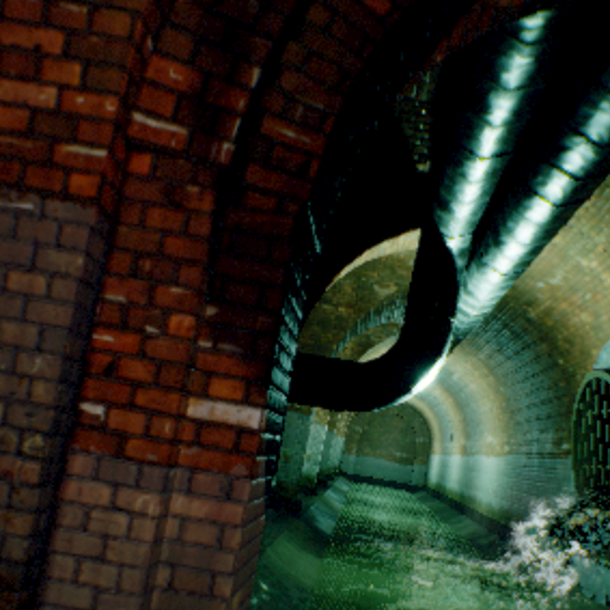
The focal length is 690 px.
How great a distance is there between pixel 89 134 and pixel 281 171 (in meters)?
0.69

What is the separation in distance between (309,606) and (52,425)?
475cm

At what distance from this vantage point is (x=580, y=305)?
377 inches

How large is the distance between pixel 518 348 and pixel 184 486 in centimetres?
1177

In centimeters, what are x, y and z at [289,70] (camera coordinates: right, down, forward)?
(-4, -87, 287)

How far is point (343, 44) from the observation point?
2.89m

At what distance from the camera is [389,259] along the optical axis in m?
11.1

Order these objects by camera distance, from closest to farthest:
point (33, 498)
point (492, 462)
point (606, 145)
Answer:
point (33, 498) → point (606, 145) → point (492, 462)

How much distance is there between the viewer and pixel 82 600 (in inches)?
94.1

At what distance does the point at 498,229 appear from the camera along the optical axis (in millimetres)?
6466

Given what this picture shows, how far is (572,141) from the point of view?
449 cm

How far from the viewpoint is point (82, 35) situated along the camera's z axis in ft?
8.74

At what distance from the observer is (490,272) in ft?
24.4

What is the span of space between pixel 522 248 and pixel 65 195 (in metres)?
4.74

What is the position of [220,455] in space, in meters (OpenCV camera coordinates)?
(-0.32, 0.59, 2.62)

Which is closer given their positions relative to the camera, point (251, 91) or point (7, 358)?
point (7, 358)

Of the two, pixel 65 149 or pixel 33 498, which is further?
pixel 65 149

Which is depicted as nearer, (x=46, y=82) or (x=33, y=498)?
(x=33, y=498)

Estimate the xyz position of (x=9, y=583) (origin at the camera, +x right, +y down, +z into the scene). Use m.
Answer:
(-1.02, 0.97, 2.35)

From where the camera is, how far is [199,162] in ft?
8.81

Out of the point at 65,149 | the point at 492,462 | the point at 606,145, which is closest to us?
the point at 65,149

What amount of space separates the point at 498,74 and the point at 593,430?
19.3 feet

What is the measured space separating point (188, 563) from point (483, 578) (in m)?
9.06
